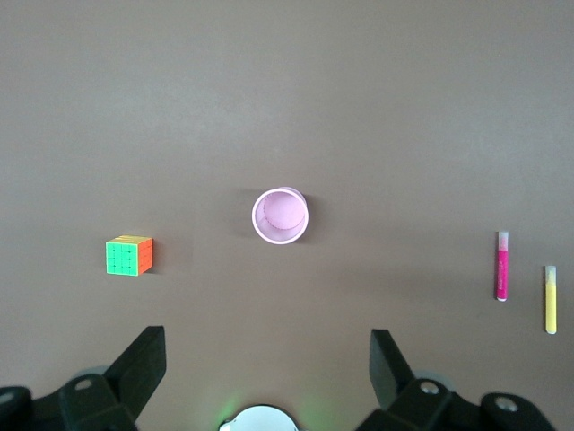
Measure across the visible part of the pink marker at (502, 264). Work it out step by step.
Real span ≈ 12.8 cm
Edge pixels: (501, 300), (503, 232)
Apparent span = √((503 − 501)² + (300 − 232)²) = 68 px
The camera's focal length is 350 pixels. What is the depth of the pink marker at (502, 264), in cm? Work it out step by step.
Distance from the camera = focal length × real span ÷ apparent span = 350 × 12.8 ÷ 68 = 65.9 cm
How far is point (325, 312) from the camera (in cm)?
67.8
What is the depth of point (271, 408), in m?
0.706
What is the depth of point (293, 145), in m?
0.632
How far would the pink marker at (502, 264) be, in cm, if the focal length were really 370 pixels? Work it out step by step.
Distance from the camera = focal length × real span ÷ apparent span = 370 × 12.8 ÷ 68 = 69.6 cm
